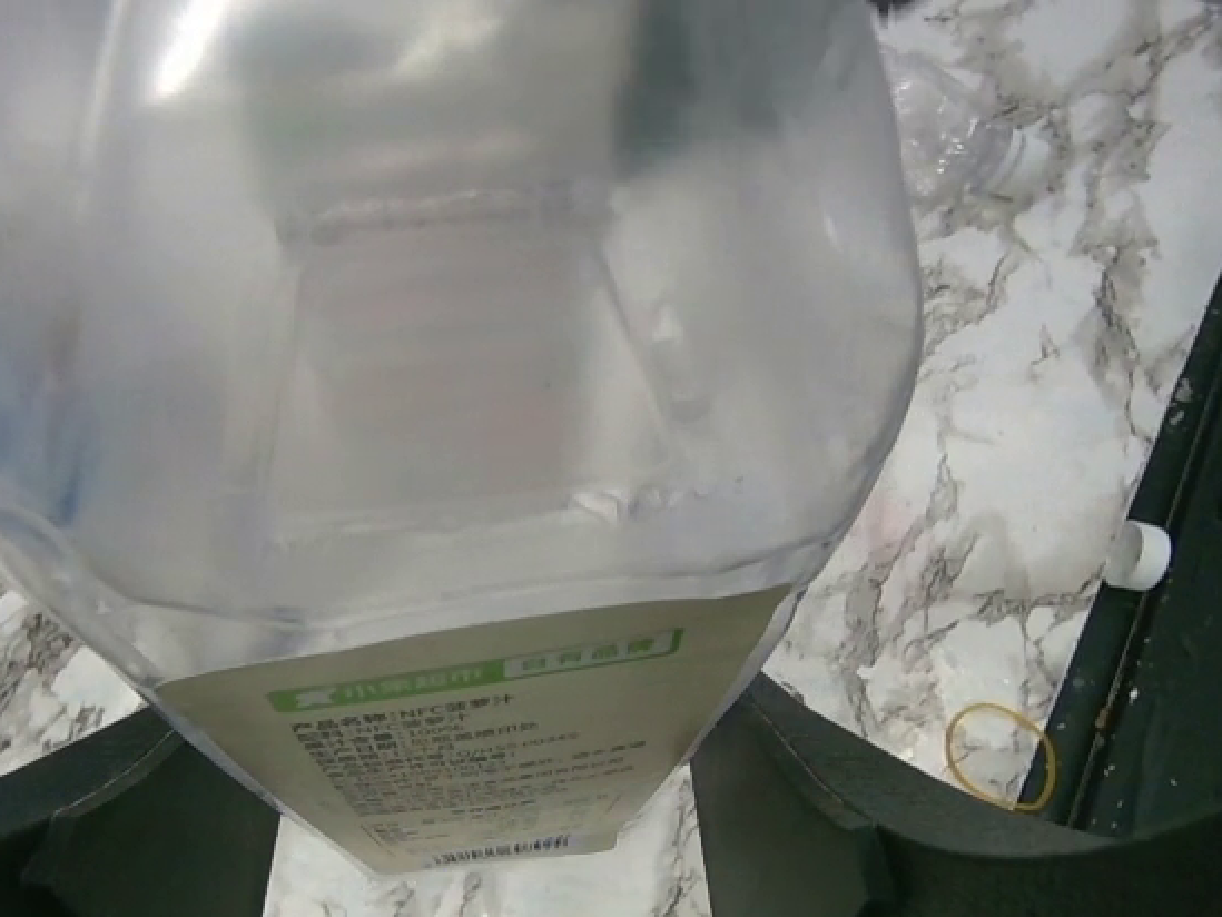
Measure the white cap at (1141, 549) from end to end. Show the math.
True size ≈ 2.9 cm
Edges: (1129, 589), (1150, 525)
Size in pixels = √((1150 − 1129)² + (589 − 525)²) = 67 px
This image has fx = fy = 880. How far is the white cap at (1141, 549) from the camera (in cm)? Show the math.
Depth = focal length × true size / size in pixels = 880 × 2.9 / 67 = 38.1 cm
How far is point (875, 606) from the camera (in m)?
0.38
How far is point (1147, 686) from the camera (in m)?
0.36
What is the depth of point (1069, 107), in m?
0.50
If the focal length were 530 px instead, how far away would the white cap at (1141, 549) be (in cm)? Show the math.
Depth = focal length × true size / size in pixels = 530 × 2.9 / 67 = 22.9 cm
